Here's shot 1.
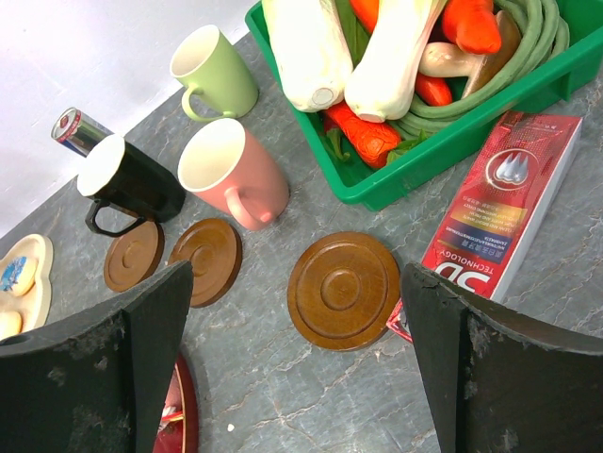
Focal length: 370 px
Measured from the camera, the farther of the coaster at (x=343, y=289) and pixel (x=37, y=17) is pixel (x=37, y=17).
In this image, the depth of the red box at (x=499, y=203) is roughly 264 mm.
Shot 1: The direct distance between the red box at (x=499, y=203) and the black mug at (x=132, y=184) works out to 385 mm.
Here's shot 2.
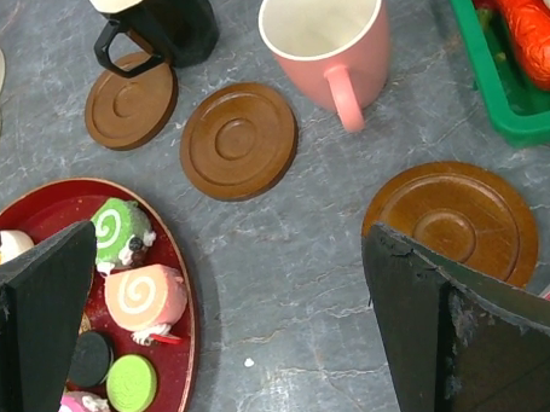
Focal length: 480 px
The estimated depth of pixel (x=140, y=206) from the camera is 413 mm.
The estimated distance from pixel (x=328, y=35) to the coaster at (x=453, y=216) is 163 mm.
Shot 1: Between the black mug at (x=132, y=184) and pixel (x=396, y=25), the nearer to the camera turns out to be pixel (x=396, y=25).
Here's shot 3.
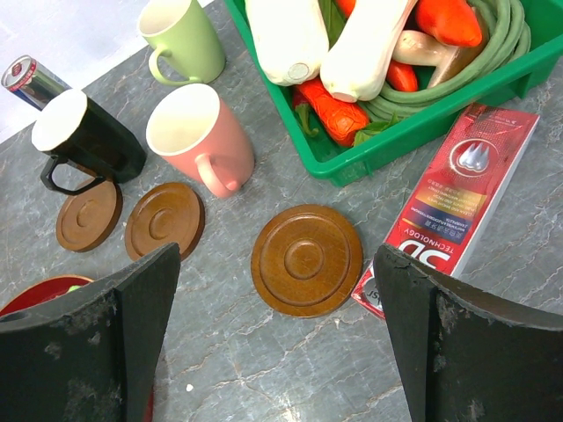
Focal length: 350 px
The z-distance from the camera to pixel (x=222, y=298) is 353 mm.
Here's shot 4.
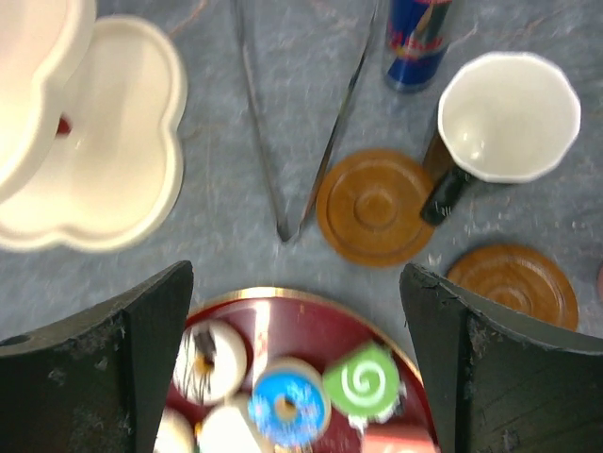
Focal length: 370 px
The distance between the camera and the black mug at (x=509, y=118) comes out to 232 mm.
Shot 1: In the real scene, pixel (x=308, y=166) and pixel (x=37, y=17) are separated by 480 mm, point to point.
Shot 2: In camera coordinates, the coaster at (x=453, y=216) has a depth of 335 mm.
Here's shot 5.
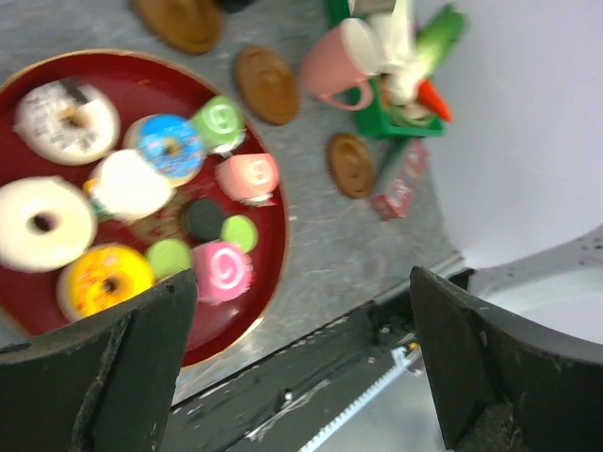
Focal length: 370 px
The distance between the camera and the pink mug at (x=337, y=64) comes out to 504 mm.
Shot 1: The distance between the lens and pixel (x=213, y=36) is 462 mm.
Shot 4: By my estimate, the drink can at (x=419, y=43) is 274 mm from the camera.
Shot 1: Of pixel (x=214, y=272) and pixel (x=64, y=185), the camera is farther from pixel (x=64, y=185).
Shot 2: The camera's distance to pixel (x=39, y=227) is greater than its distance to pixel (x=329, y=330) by 121 mm.
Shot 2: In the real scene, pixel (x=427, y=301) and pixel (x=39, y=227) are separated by 455 mm, point to point.
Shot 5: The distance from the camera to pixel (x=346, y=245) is 567 mm.
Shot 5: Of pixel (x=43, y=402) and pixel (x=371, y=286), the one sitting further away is pixel (x=371, y=286).
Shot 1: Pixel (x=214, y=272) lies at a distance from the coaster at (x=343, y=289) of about 161 mm.
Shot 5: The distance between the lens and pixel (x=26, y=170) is 290 mm.
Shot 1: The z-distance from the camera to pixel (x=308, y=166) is 425 mm.
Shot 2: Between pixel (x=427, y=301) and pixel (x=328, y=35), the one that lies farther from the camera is pixel (x=328, y=35).
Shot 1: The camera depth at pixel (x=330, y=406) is 306 mm.
